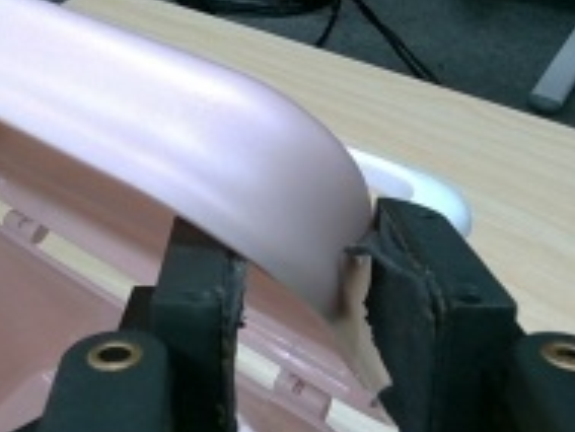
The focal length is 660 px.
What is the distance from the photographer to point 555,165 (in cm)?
47.7

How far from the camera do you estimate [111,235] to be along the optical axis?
0.22 meters

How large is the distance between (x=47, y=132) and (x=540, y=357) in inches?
2.50

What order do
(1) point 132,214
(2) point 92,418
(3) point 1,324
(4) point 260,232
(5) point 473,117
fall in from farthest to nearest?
(5) point 473,117
(3) point 1,324
(1) point 132,214
(4) point 260,232
(2) point 92,418

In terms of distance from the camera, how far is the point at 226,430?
0.249 ft

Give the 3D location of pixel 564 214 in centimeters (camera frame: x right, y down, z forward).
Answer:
(18.1, -0.1, 44.6)

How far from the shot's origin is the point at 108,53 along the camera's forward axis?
0.09m

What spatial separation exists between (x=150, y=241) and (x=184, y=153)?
0.490ft

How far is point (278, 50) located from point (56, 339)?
33.5cm

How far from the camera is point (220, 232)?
79 mm

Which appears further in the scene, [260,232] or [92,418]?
[260,232]

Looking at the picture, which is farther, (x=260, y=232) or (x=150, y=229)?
(x=150, y=229)

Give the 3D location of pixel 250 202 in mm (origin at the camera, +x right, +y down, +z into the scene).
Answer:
(-4, -2, 79)

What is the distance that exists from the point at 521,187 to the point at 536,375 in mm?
420

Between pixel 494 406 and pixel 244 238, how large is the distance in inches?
1.34

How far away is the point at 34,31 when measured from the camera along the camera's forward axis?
0.09 metres

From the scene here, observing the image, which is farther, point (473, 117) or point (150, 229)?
point (473, 117)

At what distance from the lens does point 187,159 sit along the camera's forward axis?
78mm

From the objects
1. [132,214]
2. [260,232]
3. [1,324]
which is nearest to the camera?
[260,232]

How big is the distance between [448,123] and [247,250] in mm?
456

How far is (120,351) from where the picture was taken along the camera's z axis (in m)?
0.07

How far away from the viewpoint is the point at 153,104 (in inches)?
3.13

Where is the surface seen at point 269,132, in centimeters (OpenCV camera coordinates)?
(-0.2, -1.0, 8.0)
